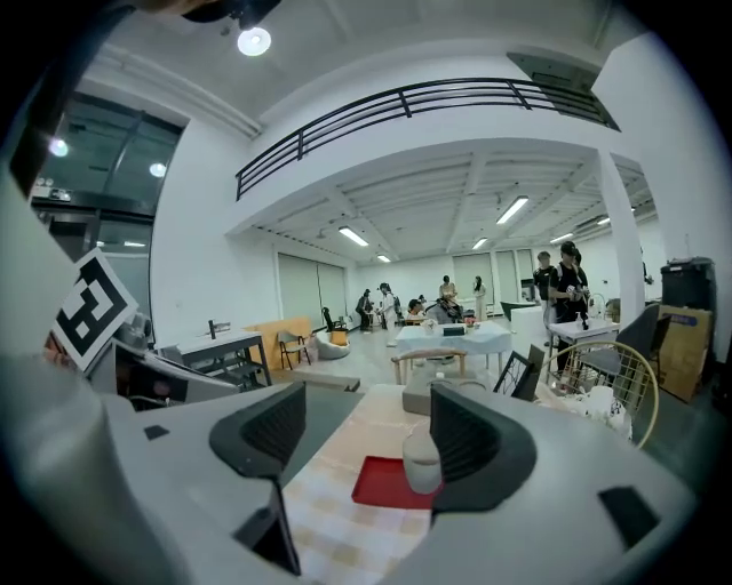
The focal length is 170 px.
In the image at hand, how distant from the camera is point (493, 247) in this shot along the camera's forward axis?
4.339 meters

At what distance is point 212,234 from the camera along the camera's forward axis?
6.873ft

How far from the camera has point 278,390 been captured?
72 millimetres

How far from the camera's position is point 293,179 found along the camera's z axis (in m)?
1.746

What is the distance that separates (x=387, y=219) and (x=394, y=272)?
204.4 centimetres

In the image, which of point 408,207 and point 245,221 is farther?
point 408,207

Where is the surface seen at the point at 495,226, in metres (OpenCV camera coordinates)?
(3.461, -1.923, 3.811)

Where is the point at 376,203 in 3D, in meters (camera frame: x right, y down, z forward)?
(0.168, -1.596, 2.698)

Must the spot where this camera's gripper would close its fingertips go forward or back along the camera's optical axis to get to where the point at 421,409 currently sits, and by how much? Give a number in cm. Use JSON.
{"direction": "forward", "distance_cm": 30.5}

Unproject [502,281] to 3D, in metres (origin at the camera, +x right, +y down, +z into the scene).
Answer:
(4.048, -0.495, 4.364)

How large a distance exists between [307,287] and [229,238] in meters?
2.155

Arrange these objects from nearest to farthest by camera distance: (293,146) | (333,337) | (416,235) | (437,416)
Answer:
1. (437,416)
2. (293,146)
3. (333,337)
4. (416,235)

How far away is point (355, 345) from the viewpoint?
4.342 m

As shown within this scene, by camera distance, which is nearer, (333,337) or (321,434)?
(321,434)

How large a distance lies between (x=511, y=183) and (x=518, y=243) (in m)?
3.076

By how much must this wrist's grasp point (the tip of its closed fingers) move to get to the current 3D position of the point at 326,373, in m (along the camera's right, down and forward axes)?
(-0.694, 1.250, 2.713)

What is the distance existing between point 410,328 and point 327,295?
3113 mm

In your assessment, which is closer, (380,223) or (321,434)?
(321,434)

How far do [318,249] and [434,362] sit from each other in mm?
3924

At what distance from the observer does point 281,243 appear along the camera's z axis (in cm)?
344.1

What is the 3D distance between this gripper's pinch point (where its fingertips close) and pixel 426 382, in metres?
0.461

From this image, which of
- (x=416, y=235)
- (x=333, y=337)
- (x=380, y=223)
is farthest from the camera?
(x=416, y=235)

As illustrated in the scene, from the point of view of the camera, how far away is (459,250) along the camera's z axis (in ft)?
15.339

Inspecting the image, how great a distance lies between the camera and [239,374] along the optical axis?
123.6 cm

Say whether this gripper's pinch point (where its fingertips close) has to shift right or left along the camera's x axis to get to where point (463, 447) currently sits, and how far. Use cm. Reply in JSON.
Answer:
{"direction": "right", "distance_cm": 4.8}

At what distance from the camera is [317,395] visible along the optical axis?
5.705ft

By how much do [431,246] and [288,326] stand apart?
13.875ft
